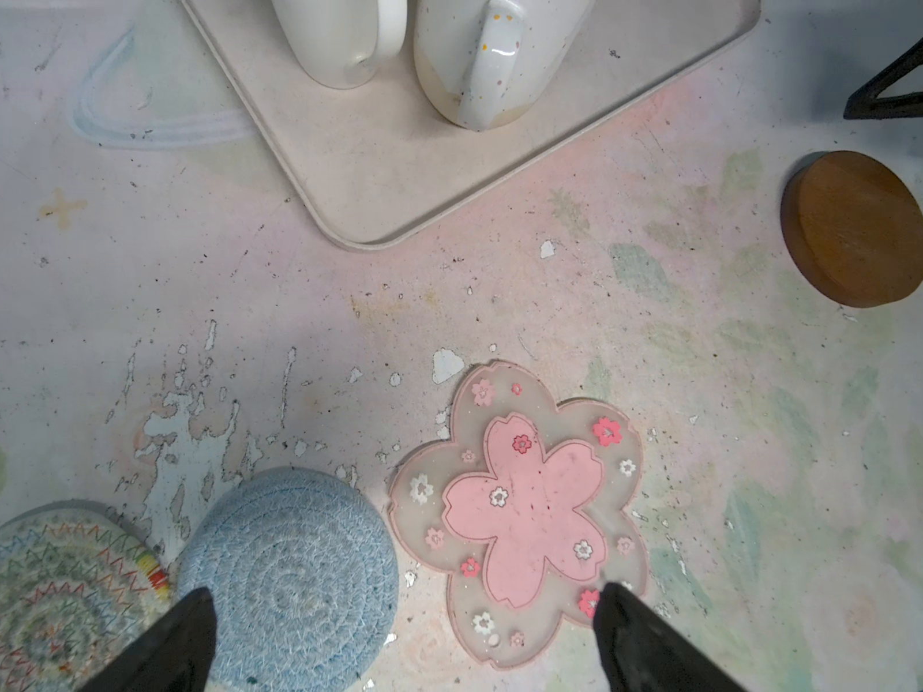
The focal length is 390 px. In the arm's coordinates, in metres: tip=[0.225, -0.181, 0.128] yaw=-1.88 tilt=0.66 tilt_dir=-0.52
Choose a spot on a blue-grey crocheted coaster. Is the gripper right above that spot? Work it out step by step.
Blue-grey crocheted coaster: pixel (289, 551)
Spot straight below the gripper: (366, 516)
Offset right in the image ≈ -0.039 m
Offset up in the image ≈ -0.015 m
Image right, in the arm's axes = (cos(yaw), sin(yaw)) = (cos(-1.88), sin(-1.88)) = (-0.304, -0.953)
Image up, in the arm's axes = (-sin(yaw), cos(yaw)) = (0.953, -0.304)
Move = offset right × image right + offset up × image up = -0.039 × (-0.304, -0.953) + (-0.015) × (0.953, -0.304) = (-0.002, 0.042) m
New position = tip + move = (0.225, -0.181) + (-0.002, 0.042) = (0.223, -0.139) m
Length of the move = √((-0.002)² + 0.042²) = 0.042 m
Lined up (within 0.02 m)? 0.042 ≥ 0.02, so no
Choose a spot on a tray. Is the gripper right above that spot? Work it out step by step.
Tray: pixel (381, 166)
Spot straight below the gripper: (366, 516)
Offset right in the image ≈ 0.008 m
Offset up in the image ≈ 0.195 m
Image right, in the arm's axes = (cos(yaw), sin(yaw)) = (cos(-1.88), sin(-1.88)) = (-0.304, -0.953)
Image up, in the arm's axes = (-sin(yaw), cos(yaw)) = (0.953, -0.304)
Move = offset right × image right + offset up × image up = 0.008 × (-0.304, -0.953) + 0.195 × (0.953, -0.304) = (0.183, -0.067) m
New position = tip + move = (0.225, -0.181) + (0.183, -0.067) = (0.408, -0.248) m
Length of the move = √(0.183² + (-0.067)²) = 0.195 m
Lined up (within 0.02 m)? 0.195 ≥ 0.02, so no
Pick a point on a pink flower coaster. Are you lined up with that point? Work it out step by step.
Pink flower coaster: pixel (508, 500)
Spot straight below the gripper: (366, 516)
Offset right in the image ≈ 0.081 m
Offset up in the image ≈ 0.005 m
Image right, in the arm's axes = (cos(yaw), sin(yaw)) = (cos(-1.88), sin(-1.88)) = (-0.304, -0.953)
Image up, in the arm's axes = (-sin(yaw), cos(yaw)) = (0.953, -0.304)
Move = offset right × image right + offset up × image up = 0.081 × (-0.304, -0.953) + 0.005 × (0.953, -0.304) = (-0.020, -0.079) m
New position = tip + move = (0.225, -0.181) + (-0.020, -0.079) = (0.205, -0.260) m
Length of the move = √((-0.020)² + (-0.079)²) = 0.081 m
Lined up (within 0.02 m)? 0.081 ≥ 0.02, so no
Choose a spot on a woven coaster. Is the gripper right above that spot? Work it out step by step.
Woven coaster: pixel (58, 589)
Spot straight below the gripper: (366, 516)
Offset right in the image ≈ -0.147 m
Offset up in the image ≈ -0.027 m
Image right, in the arm's axes = (cos(yaw), sin(yaw)) = (cos(-1.88), sin(-1.88)) = (-0.304, -0.953)
Image up, in the arm's axes = (-sin(yaw), cos(yaw)) = (0.953, -0.304)
Move = offset right × image right + offset up × image up = -0.147 × (-0.304, -0.953) + (-0.027) × (0.953, -0.304) = (0.019, 0.148) m
New position = tip + move = (0.225, -0.181) + (0.019, 0.148) = (0.244, -0.033) m
Length of the move = √(0.019² + 0.148²) = 0.149 m
Lined up (within 0.02 m)? 0.149 ≥ 0.02, so no
